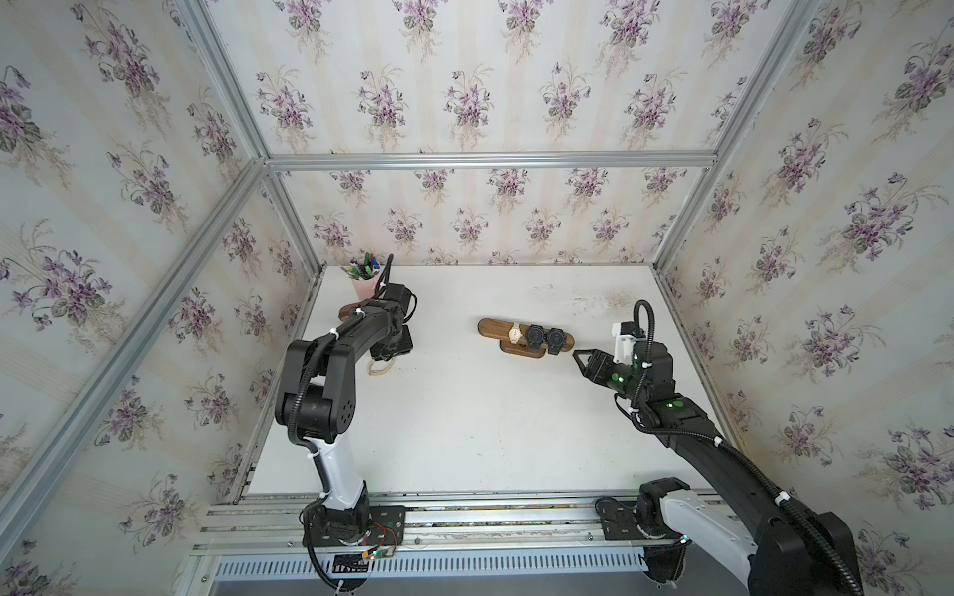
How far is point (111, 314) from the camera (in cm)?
57.0
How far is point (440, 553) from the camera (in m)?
0.723
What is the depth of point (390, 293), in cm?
80.4
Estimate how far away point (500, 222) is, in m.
1.138
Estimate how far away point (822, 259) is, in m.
0.713
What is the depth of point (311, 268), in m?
1.203
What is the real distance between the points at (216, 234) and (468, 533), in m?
0.796
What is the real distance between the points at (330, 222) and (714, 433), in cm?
109.1
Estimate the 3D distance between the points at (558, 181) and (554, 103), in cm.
21.0
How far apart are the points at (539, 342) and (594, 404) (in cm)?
20.5
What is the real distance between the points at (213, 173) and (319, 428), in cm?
65.1
